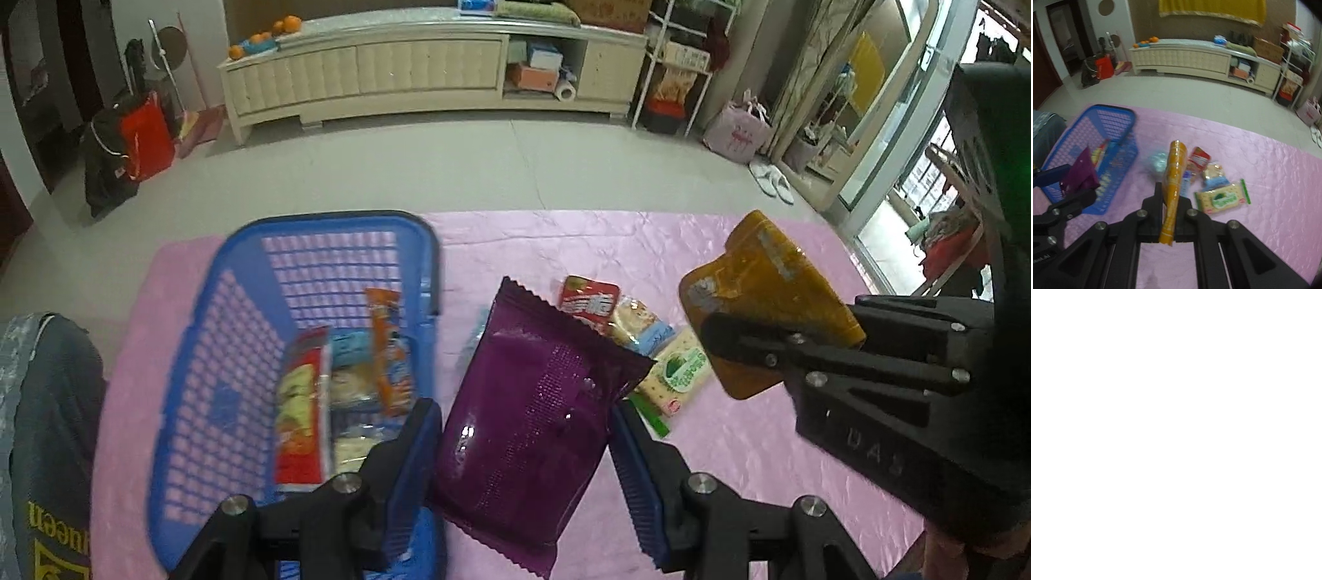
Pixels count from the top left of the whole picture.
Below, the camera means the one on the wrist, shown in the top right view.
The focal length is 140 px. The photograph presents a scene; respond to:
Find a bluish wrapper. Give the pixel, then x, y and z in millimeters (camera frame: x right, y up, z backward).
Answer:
(1158, 162), at (-42, -41, -307)

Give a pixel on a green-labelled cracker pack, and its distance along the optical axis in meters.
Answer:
(1223, 198), 0.276 meters

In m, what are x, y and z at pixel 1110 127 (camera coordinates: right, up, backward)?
(-0.188, 0.048, -0.349)

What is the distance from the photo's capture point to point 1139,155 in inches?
14.13

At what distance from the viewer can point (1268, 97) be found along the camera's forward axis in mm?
1236

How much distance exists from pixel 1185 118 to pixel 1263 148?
26.9cm

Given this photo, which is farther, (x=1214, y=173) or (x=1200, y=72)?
(x=1200, y=72)

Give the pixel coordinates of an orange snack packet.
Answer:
[1174,176]

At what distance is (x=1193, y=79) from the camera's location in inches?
53.78

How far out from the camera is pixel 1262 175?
0.314 metres

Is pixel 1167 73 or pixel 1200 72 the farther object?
pixel 1167 73

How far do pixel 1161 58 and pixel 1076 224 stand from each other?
155.6 cm

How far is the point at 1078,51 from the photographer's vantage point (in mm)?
2115

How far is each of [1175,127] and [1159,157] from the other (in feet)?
0.418

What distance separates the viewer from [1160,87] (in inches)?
50.79

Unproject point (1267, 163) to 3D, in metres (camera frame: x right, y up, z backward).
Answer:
(0.267, -0.051, -0.333)

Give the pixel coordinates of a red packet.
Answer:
[1200, 158]

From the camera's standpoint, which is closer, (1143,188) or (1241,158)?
(1143,188)

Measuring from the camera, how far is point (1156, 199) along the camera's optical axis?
92 millimetres

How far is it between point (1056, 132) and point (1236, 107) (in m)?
1.374

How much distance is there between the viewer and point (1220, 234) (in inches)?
2.56
